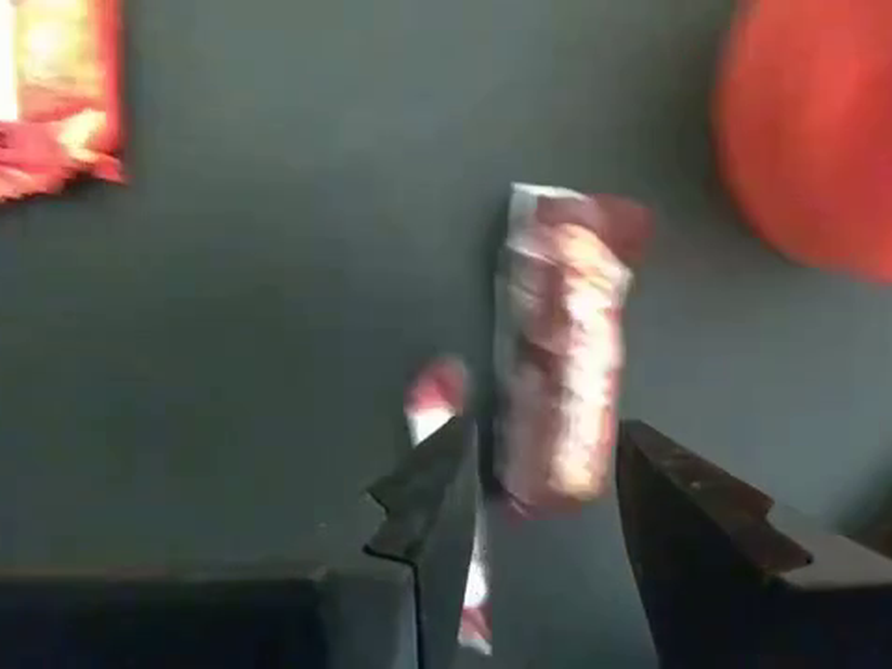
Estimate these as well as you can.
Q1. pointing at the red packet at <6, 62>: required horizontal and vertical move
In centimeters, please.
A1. Left 10.8 centimetres and up 6.5 centimetres.

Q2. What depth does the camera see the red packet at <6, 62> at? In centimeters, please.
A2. 11.9 centimetres.

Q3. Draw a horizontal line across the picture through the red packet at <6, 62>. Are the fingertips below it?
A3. Yes.

